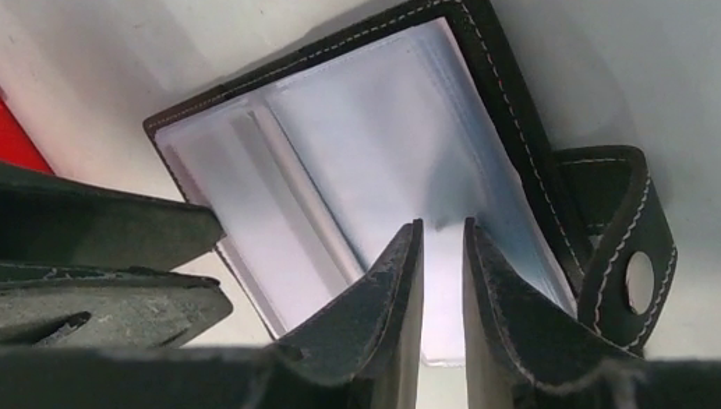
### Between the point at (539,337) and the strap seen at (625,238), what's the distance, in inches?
Around 1.7 inches, point to point.

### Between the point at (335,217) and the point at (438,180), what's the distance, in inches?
Around 1.9 inches, point to point.

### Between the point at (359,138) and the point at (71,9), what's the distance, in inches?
Around 5.2 inches, point to point.

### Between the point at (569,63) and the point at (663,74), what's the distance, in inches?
Around 0.7 inches, point to point.

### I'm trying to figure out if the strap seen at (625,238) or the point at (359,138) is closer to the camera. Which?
Pretty sure it's the strap seen at (625,238).

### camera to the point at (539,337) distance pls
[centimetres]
7.8 centimetres.

